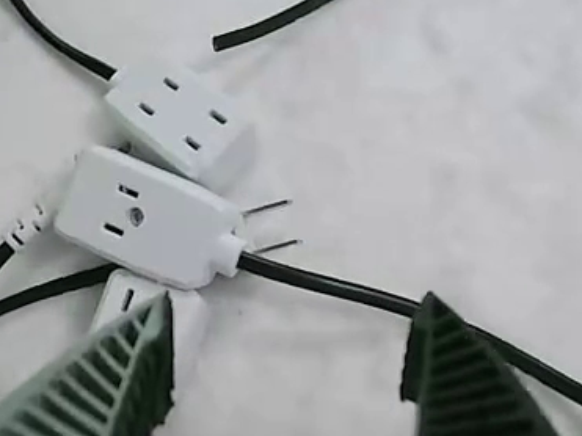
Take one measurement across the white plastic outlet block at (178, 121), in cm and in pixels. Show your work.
Real size ≈ 5.2 cm
Opposite edges: (115, 77), (243, 168)
Size in pixels = √((243 - 115)² + (168 - 77)²) = 157 px
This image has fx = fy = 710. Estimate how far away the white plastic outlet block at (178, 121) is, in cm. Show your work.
Depth = focal length × real size / size in pixels = 710 × 5.2 / 157 = 23.5 cm
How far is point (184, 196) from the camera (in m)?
0.208
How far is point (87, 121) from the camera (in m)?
0.255
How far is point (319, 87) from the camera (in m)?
0.246
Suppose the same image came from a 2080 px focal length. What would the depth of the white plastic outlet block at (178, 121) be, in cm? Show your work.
Depth = focal length × real size / size in pixels = 2080 × 5.2 / 157 = 68.9 cm
